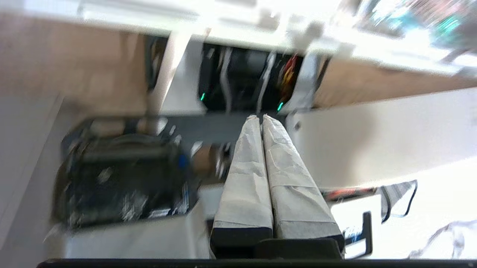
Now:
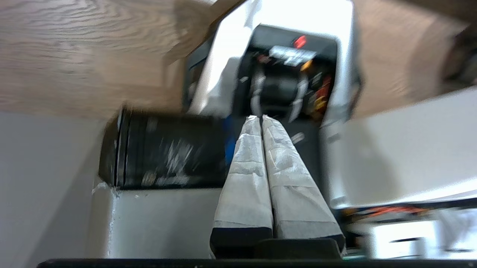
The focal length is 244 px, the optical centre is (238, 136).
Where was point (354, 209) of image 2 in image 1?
hidden
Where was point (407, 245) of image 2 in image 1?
[357, 219]
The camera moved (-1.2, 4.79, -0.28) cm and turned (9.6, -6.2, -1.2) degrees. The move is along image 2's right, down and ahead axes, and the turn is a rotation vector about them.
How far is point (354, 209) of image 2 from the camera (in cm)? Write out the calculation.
Match in image 1: hidden, so can't triangulate
Depth by eye ≈ 36.5 cm
